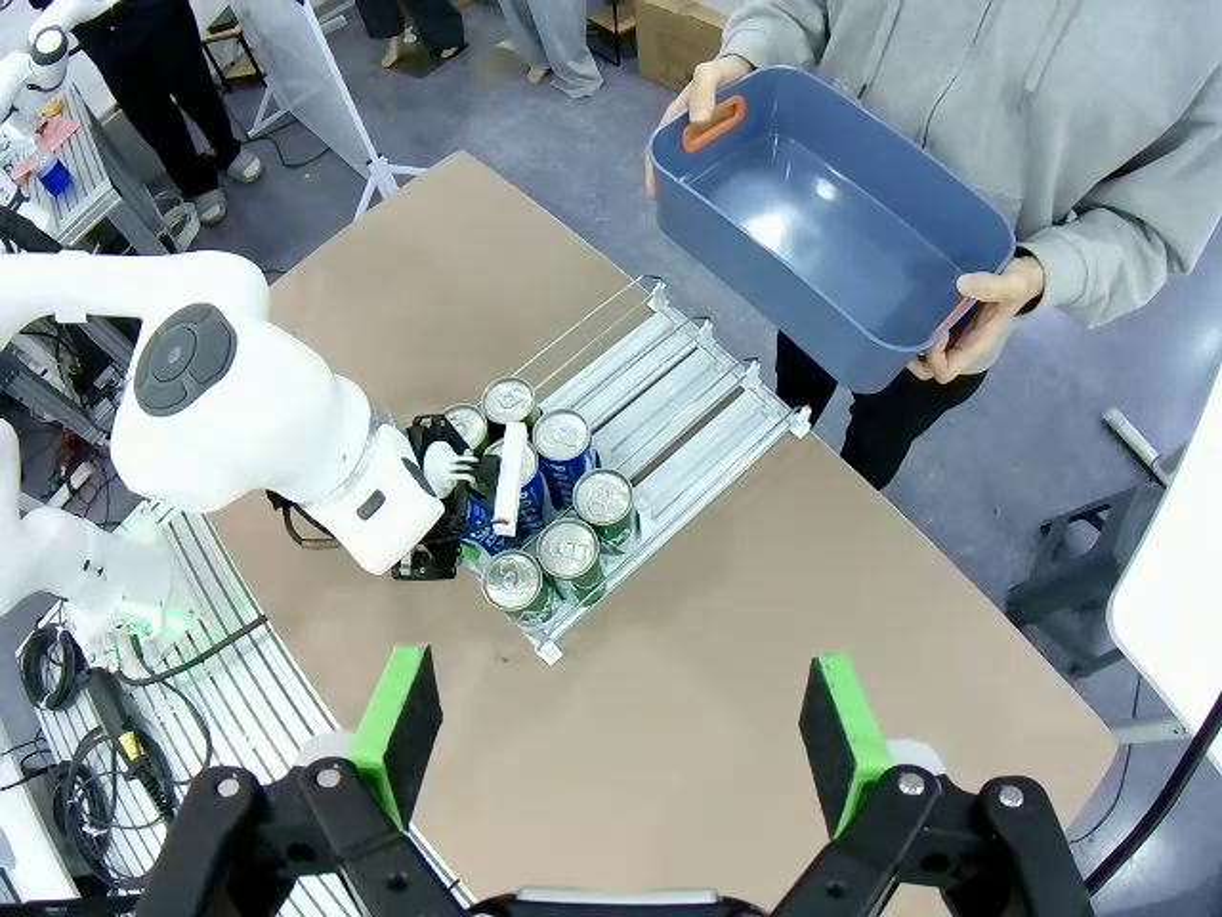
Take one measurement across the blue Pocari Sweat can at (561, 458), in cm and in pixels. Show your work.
Real span ≈ 4.9 cm
Edges: (542, 464), (595, 450)
Span in pixels = √((595 - 542)² + (464 - 450)²) = 55 px
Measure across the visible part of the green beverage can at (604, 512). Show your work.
Real span ≈ 4.5 cm
Edges: (580, 519), (632, 506)
Span in pixels = √((632 - 580)² + (519 - 506)²) = 54 px
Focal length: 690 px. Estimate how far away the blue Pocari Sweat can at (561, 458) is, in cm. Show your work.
Distance from the camera = focal length × real span / span in pixels = 690 × 4.9 / 55 = 61.5 cm
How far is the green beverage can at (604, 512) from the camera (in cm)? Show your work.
Distance from the camera = focal length × real span / span in pixels = 690 × 4.5 / 54 = 57.5 cm
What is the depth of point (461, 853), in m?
0.605
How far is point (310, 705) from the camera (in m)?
0.790
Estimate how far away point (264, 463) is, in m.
0.354
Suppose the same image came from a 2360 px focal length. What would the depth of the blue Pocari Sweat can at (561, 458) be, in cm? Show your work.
Distance from the camera = focal length × real span / span in pixels = 2360 × 4.9 / 55 = 210.3 cm
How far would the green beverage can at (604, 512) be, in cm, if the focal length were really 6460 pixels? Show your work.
Distance from the camera = focal length × real span / span in pixels = 6460 × 4.5 / 54 = 538.3 cm
